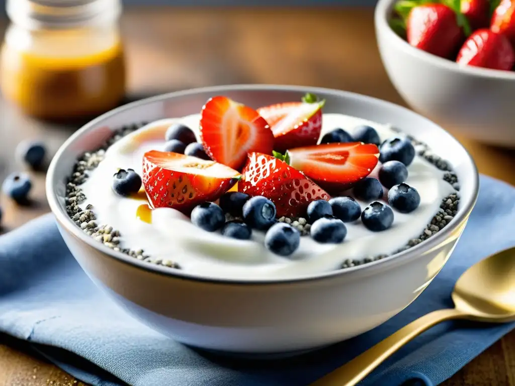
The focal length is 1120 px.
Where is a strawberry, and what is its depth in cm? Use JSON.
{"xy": [184, 180], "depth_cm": 42.9}
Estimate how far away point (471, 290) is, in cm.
46.6
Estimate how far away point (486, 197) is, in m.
0.53
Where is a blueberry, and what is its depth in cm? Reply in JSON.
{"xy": [282, 239], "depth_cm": 40.0}
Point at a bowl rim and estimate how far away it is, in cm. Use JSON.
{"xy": [252, 282], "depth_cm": 37.6}
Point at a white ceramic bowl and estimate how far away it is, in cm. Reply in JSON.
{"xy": [262, 298], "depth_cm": 38.1}
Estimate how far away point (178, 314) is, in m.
0.39
